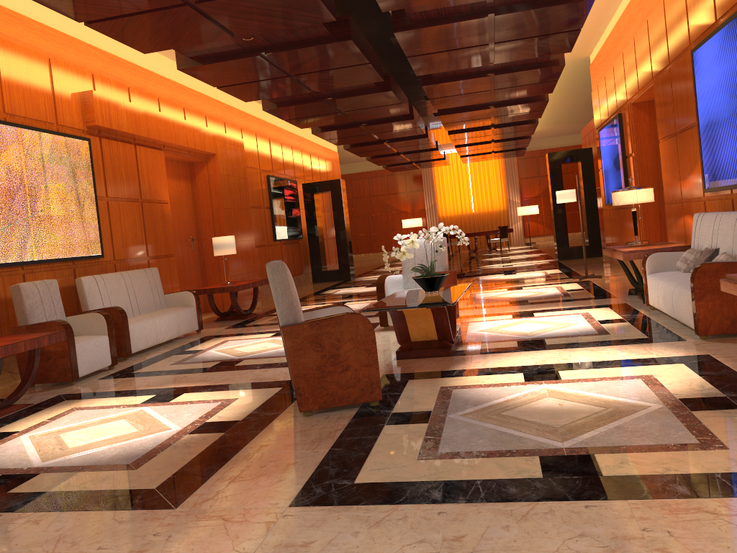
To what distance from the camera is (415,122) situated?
13220 millimetres

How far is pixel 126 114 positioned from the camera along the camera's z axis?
8387mm

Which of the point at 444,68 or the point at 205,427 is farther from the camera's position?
the point at 444,68

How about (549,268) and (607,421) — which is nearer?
(607,421)

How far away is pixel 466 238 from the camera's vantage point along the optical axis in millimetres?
5741

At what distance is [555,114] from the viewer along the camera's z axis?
20.0 m

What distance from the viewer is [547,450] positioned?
2928 mm

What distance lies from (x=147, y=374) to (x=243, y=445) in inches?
110

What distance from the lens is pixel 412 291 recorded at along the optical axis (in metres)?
5.99

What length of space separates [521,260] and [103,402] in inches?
506

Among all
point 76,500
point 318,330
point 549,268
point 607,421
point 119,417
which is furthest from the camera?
point 549,268

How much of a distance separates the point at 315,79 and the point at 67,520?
279 inches

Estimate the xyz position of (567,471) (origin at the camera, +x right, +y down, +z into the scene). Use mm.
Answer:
(833, 921, 2668)

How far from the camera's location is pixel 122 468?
3312 millimetres

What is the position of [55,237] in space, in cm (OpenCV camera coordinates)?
(-341, -14, 693)

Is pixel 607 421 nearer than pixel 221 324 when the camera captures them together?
Yes

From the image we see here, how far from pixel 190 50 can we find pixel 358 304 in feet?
14.7

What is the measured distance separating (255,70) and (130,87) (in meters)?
2.04

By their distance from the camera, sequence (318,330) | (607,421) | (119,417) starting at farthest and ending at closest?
1. (119,417)
2. (318,330)
3. (607,421)

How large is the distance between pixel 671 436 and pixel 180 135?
8529 mm

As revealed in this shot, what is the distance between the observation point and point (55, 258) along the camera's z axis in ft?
22.6

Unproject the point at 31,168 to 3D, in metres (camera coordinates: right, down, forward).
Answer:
(-3.53, -0.86, 6.68)

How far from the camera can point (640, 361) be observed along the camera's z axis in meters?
4.40
